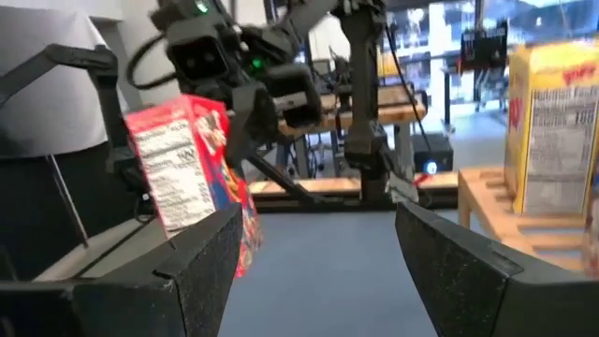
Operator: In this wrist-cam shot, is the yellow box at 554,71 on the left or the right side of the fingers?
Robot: It's right for the yellow box at 554,71.
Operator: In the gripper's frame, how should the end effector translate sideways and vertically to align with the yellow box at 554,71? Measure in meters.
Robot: It's 0.156 m to the right and 0.045 m up in the gripper's frame.
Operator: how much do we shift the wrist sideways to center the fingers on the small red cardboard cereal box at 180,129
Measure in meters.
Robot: About 0.081 m to the left, I think.
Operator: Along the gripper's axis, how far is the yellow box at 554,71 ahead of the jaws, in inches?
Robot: Approx. 4.3 in.
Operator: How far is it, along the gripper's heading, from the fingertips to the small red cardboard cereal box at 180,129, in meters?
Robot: Around 0.084 m to go.
